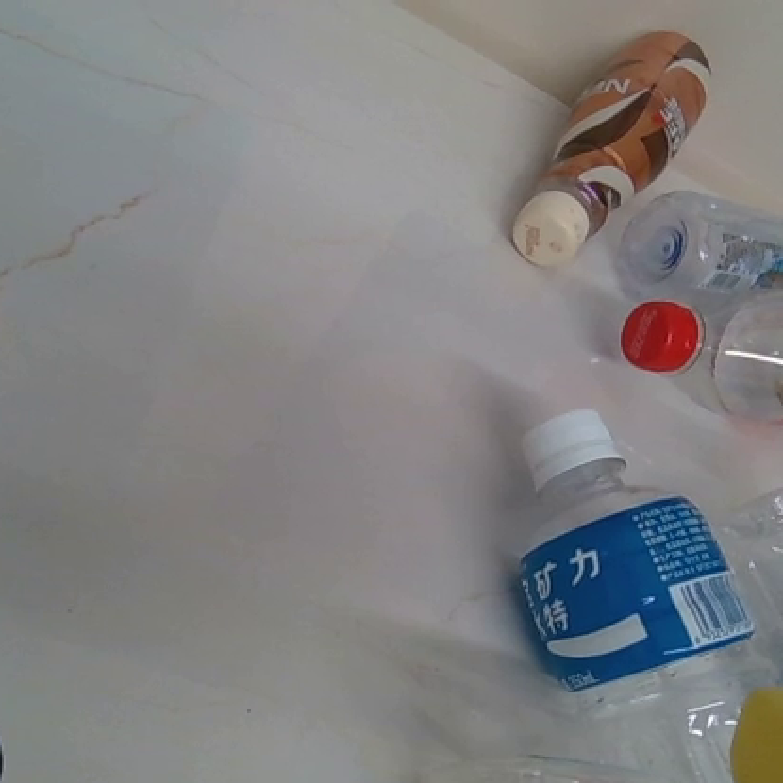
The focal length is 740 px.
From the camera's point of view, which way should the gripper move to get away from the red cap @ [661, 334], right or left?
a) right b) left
b)
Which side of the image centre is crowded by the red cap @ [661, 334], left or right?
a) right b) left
a)
